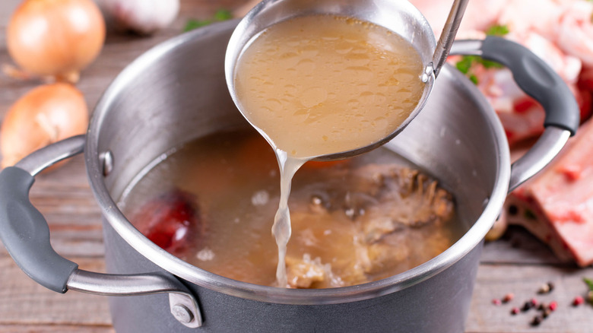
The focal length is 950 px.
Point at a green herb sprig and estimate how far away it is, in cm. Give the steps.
Pixel: (476, 59)
Edges: (465, 74), (505, 25)
Size in the image = √((505 - 465)² + (74 - 25)²) = 63 px
True size ≈ 4.2 cm
Depth = focal length · true size / size in the image = 950 · 4.2 / 63 = 63.3 cm
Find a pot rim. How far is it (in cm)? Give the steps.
Pixel: (264, 290)
Edges: (87, 169), (483, 236)
Size in the image = √((483 - 87)² + (236 - 169)²) = 402 px
True size ≈ 18.2 cm
Depth = focal length · true size / size in the image = 950 · 18.2 / 402 = 43.0 cm
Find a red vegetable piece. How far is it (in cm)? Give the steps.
Pixel: (169, 220)
Edges: (131, 219), (201, 223)
Size in the image = √((201 - 131)² + (223 - 219)²) = 70 px
True size ≈ 3.9 cm
Depth = focal length · true size / size in the image = 950 · 3.9 / 70 = 52.9 cm
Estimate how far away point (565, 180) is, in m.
0.608
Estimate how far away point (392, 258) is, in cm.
52.2
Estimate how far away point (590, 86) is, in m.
0.660
